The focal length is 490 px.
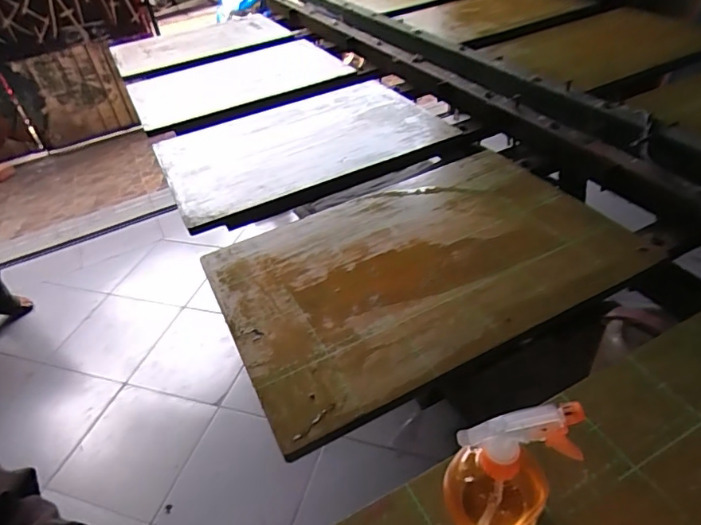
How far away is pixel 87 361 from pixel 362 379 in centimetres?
163.1

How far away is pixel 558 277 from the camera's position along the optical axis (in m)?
0.68

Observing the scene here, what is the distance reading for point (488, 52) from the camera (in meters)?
1.28

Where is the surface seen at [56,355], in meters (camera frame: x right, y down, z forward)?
(-1.136, 0.361, 1.884)

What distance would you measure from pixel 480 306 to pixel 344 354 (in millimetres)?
196

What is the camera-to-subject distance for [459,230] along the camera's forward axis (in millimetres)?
782

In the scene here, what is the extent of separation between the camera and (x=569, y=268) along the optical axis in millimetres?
694

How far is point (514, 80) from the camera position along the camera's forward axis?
99.0 cm

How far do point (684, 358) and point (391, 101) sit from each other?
845 mm

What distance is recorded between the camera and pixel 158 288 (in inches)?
82.08

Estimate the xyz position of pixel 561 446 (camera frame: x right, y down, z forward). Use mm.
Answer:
(169, 147, 390)

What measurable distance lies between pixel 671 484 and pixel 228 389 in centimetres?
145.4

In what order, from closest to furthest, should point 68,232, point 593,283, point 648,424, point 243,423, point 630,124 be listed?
1. point 648,424
2. point 593,283
3. point 630,124
4. point 243,423
5. point 68,232

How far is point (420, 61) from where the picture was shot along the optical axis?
1233 mm

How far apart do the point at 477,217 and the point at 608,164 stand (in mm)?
227

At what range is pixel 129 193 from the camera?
2656 millimetres

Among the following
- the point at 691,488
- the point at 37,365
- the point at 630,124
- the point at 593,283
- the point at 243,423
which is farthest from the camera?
the point at 37,365

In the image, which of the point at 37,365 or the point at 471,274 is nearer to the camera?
the point at 471,274

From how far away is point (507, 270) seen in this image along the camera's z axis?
70.3 cm

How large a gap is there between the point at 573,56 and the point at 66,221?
2.43 m

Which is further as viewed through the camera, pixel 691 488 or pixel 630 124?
pixel 630 124

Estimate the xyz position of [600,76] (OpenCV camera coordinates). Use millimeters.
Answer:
(552, -411, 1078)

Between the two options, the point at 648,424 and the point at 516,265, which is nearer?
the point at 648,424
